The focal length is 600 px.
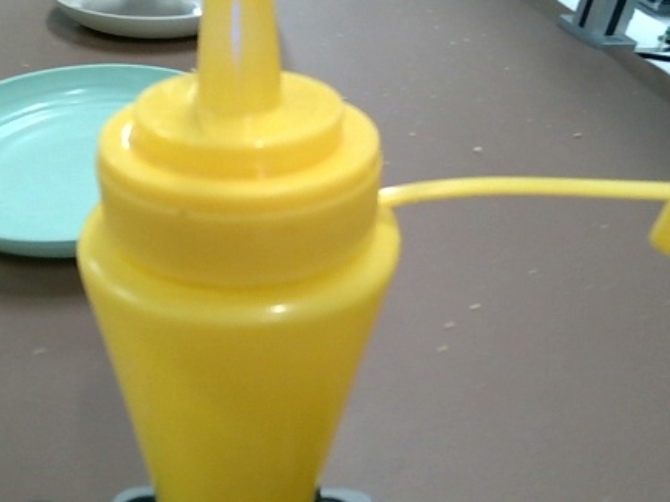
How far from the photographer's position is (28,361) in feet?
0.79

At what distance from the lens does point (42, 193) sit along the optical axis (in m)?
0.32

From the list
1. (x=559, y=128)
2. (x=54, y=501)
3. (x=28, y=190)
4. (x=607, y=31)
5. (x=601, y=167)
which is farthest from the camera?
(x=607, y=31)

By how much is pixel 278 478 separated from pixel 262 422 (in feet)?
0.05

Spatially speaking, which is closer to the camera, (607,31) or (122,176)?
(122,176)

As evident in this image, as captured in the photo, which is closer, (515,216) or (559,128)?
(515,216)

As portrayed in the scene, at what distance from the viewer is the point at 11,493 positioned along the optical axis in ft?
0.65

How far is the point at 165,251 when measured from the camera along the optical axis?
0.234ft

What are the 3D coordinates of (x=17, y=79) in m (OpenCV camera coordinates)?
(-0.211, -0.114, 0.381)

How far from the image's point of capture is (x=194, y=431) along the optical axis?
0.08 m

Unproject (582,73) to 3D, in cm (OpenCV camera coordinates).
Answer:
(21.9, -15.8, 54.0)

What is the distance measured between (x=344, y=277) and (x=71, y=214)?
0.27m

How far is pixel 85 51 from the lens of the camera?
19.25 inches

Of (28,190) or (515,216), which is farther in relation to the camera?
(515,216)

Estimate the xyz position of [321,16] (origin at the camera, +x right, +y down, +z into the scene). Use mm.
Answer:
(-15, -238, 602)

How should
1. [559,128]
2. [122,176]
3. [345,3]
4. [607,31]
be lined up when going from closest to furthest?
[122,176] → [559,128] → [607,31] → [345,3]

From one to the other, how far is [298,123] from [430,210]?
0.29 meters

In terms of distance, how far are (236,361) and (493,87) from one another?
1.550 feet

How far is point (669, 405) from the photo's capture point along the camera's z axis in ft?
0.85

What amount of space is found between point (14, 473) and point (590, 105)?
0.47m

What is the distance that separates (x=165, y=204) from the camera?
69mm

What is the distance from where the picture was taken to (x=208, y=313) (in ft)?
0.23

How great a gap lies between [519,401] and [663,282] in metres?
0.13
